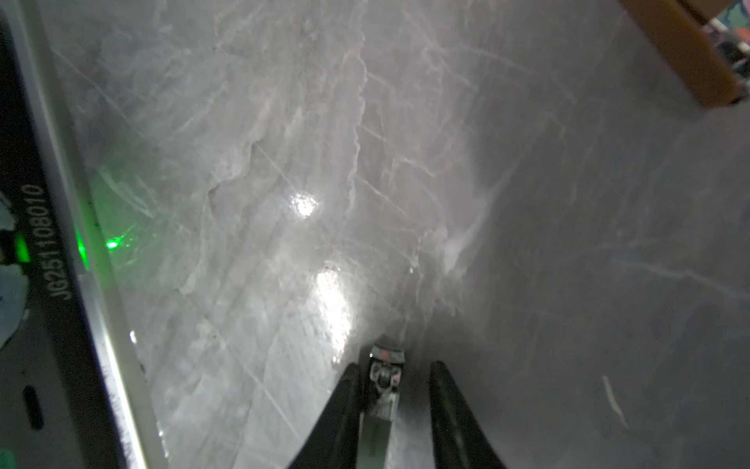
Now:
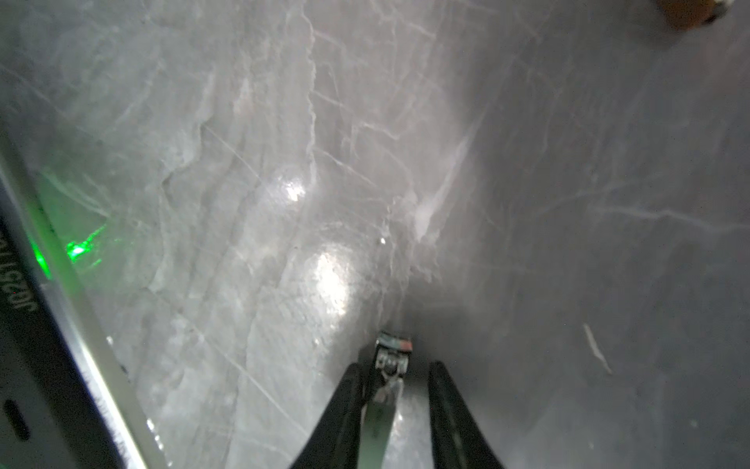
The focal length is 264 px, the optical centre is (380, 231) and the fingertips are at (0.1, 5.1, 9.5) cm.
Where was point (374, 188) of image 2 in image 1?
[408, 220]
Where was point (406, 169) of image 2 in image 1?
[439, 205]
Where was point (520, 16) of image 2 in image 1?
[557, 79]
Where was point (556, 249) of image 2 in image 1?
[579, 298]
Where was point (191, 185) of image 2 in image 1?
[235, 197]
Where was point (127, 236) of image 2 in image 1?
[167, 238]
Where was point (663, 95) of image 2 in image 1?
[687, 163]
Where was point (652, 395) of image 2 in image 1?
[669, 458]
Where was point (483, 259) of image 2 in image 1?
[507, 299]
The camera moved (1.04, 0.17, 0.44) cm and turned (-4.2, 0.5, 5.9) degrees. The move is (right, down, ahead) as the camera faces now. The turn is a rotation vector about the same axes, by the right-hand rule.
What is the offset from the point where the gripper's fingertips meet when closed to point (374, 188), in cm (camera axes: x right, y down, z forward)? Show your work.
Same point in image 1: (408, 220)
Lens distortion: small
Corrected for the turn = (408, 220) rotated by (4.2, -0.5, -5.9) degrees = (404, 198)
Disparity in x = 404 − 374 = 30 px
Pixels from centre = 404 − 380 = 24 px
Depth = (focal length × move right − pixels from centre × move ahead) ÷ disparity = (264 × 1.04 − 24 × 0.44) ÷ 30 = (274.56 − 10.56) ÷ 30 = 264 ÷ 30 = 8.8 cm
Right of the camera = (x − centre x) × depth ÷ focal length = (374 − 380) × 8.8 ÷ 264 = -0.2 cm
Down from the camera = (y − centre y) × depth ÷ focal length = (188 − 231) × 8.8 ÷ 264 = -1.4 cm
From the fingertips = (right, down, depth) − fingertips = (-0.2, -1.4, 8.8) − (0.1, 5.1, 9.5) = (-0.3, -6.5, -0.7) cm
Is that point where the fingertips would close? no
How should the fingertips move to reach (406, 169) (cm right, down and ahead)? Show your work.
Same point in image 1: (439, 205)
Lens distortion: small
Corrected for the turn = (439, 205) rotated by (4.2, -0.5, -5.9) degrees = (433, 179)
Disparity in x = 433 − 406 = 27 px
Pixels from centre = 433 − 380 = 53 px
Depth = (focal length × move right − pixels from centre × move ahead) ÷ disparity = (264 × 1.04 − 53 × 0.44) ÷ 27 = (274.56 − 23.32) ÷ 27 = 251.24 ÷ 27 = 9.3 cm
Right of the camera ≈ 0.9 cm
Down from the camera ≈ -2.0 cm
From the fingertips = (right, down, depth) − fingertips = (0.9, -2.0, 9.3) − (0.1, 5.1, 9.5) = (0.8, -7.1, -0.2) cm
Is that point where the fingertips would close? no
